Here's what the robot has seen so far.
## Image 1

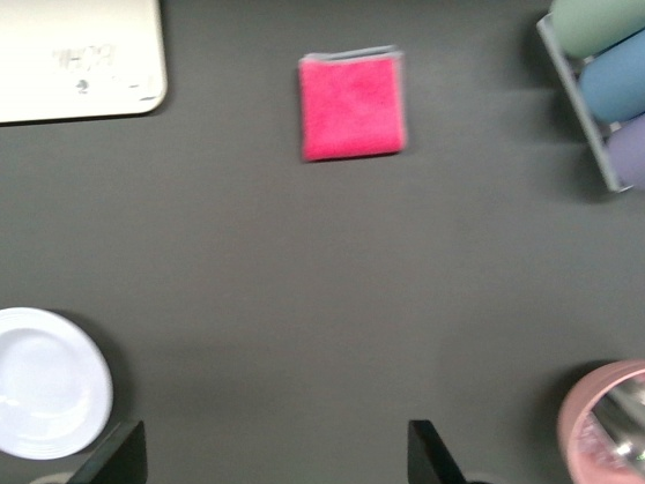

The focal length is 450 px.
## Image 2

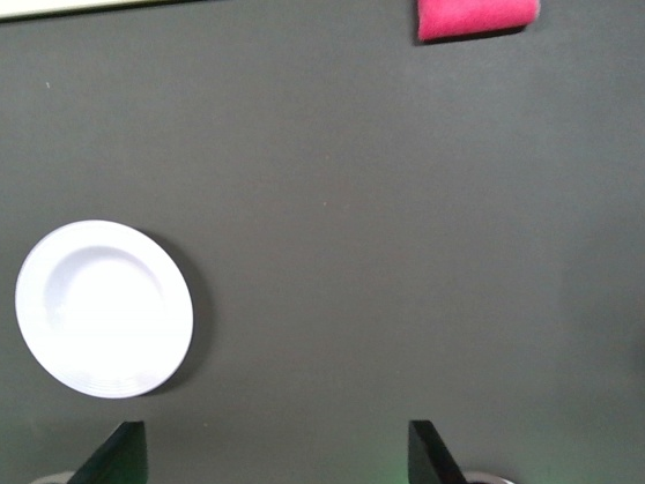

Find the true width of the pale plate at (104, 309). Looks like 0.223 meters.
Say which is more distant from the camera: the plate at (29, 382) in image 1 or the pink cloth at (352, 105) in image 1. The plate.
